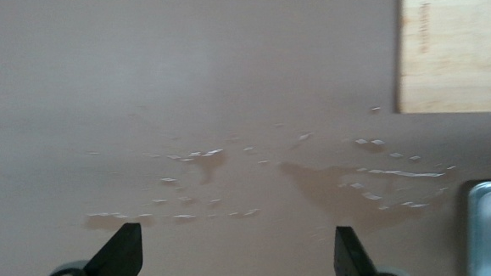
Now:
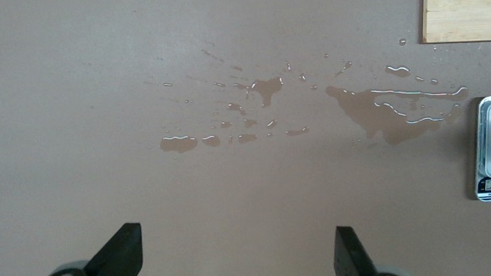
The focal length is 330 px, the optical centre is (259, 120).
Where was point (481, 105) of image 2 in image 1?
[474, 193]
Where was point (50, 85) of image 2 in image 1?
out of view
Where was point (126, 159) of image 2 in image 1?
[45, 237]
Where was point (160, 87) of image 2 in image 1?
[84, 155]
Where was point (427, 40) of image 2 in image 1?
[405, 110]
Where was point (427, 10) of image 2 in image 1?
[404, 74]
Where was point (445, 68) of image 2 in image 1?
[428, 143]
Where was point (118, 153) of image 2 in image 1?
[36, 229]
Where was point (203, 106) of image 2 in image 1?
[133, 180]
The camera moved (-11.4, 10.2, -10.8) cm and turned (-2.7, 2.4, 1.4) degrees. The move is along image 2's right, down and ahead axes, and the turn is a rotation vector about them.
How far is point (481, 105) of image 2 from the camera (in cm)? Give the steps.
Same point in image 1: (474, 193)
Lens distortion: small
Without the rotation = (474, 193) rotated by (2.7, -2.4, -1.4) degrees = (455, 170)
Disparity in y = 170 - 105 = 65 px
Pixels from centre = 170 - 120 = 50 px
Depth = (focal length * move down - pixels from centre * move ahead) / disparity = (330 * 10.2 - 50 * (-10.8)) / 65 = (3366 - (-540)) / 65 = 3906 / 65 = 60.1 cm
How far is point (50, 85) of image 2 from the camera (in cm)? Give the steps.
Same point in image 1: out of view, so can't triangulate
Estimated depth ≈ 62.4 cm
